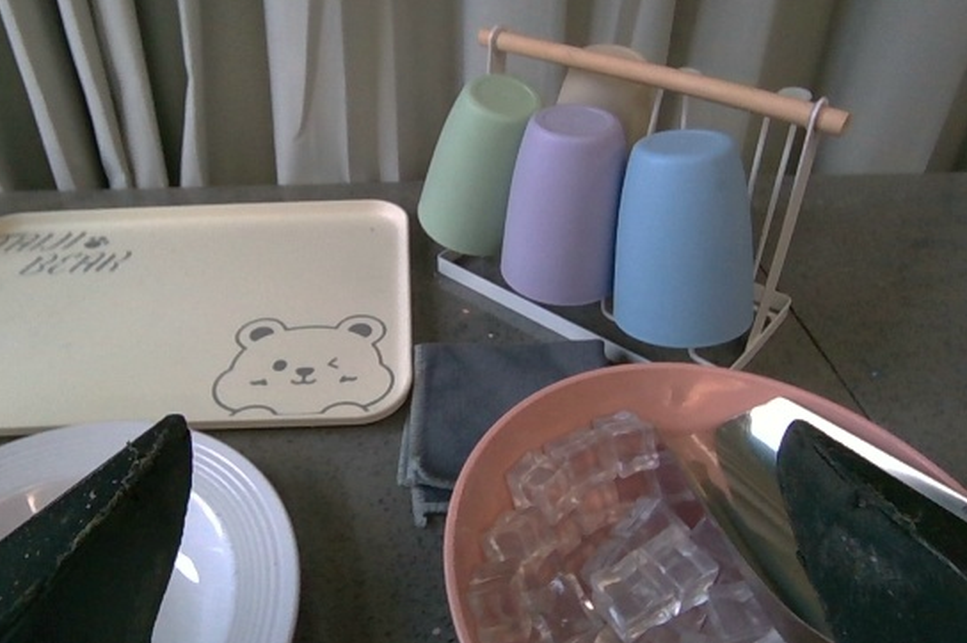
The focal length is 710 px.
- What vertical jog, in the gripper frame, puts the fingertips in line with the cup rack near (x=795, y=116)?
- Shift 4.3 cm down.
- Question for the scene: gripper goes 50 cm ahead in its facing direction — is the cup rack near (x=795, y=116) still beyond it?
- No.
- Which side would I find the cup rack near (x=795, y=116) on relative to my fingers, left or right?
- Pretty sure it's right.
